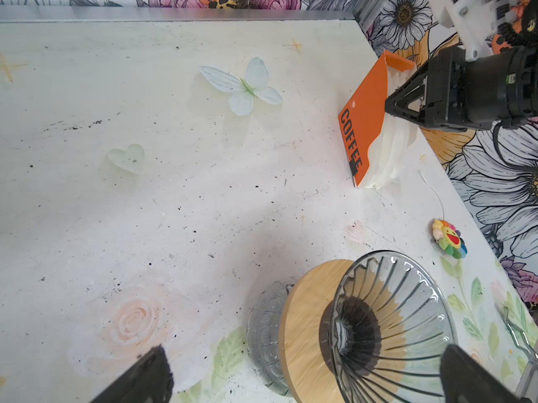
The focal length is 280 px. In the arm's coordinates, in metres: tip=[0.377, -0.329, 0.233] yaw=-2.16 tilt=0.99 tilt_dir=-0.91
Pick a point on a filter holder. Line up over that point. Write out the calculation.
Filter holder: pixel (363, 126)
Where the gripper would land: (204, 355)
Offset right in the picture: about 0.172 m
Offset up in the picture: about 0.277 m
Picture right, in the arm's axes = (cos(yaw), sin(yaw)) = (cos(-2.16), sin(-2.16)) = (-0.556, -0.831)
Picture up, in the arm's axes = (-sin(yaw), cos(yaw)) = (0.831, -0.556)
Move = offset right * picture right + offset up * picture up = 0.172 * (-0.556, -0.831) + 0.277 * (0.831, -0.556) = (0.135, -0.297) m
Target = tip + move = (0.377, -0.329) + (0.135, -0.297) = (0.512, -0.626) m
Length of the move = sqrt(0.135^2 + (-0.297)^2) = 0.326 m
Lined up before moving (within 0.02 m)? 0.326 >= 0.02, so no
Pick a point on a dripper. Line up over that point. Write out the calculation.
Dripper: pixel (392, 345)
Where the gripper would land: (204, 355)
Offset right in the picture: about 0.130 m
Offset up in the picture: about 0.007 m
Picture right, in the arm's axes = (cos(yaw), sin(yaw)) = (cos(-2.16), sin(-2.16)) = (-0.556, -0.831)
Picture up, in the arm's axes = (-sin(yaw), cos(yaw)) = (0.831, -0.556)
Move = offset right * picture right + offset up * picture up = 0.130 * (-0.556, -0.831) + 0.007 * (0.831, -0.556) = (-0.066, -0.112) m
Target = tip + move = (0.377, -0.329) + (-0.066, -0.112) = (0.311, -0.441) m
Length of the move = sqrt((-0.066)^2 + (-0.112)^2) = 0.130 m
Lined up before moving (within 0.02 m)? 0.130 >= 0.02, so no
